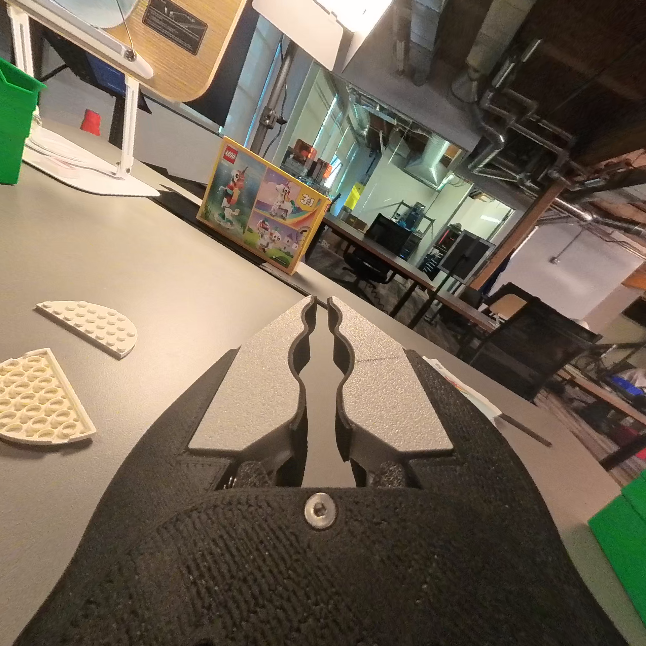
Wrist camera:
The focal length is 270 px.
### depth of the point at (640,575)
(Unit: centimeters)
23.1 cm

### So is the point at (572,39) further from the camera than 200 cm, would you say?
yes

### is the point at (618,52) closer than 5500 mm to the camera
yes

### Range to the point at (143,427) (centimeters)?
15.0 cm

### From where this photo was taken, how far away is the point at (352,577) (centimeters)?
4.2 cm

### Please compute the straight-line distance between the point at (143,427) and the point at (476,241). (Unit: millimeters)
2152 mm

